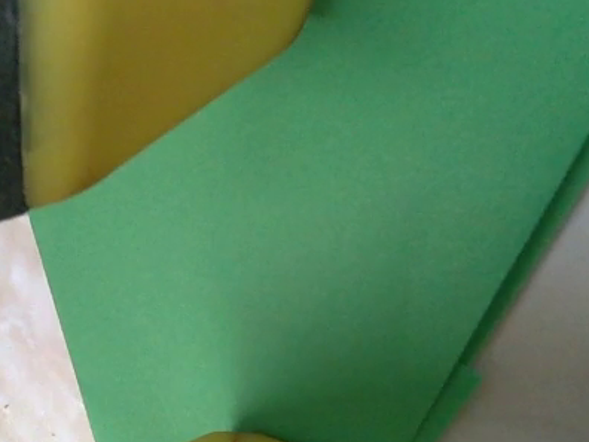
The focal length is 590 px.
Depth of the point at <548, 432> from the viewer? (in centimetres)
7.0
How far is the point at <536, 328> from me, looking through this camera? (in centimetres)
6.9
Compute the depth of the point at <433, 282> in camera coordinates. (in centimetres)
7.2
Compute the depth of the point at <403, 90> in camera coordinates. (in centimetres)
7.0
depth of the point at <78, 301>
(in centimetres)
10.7
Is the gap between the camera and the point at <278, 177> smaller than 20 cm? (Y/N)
Y
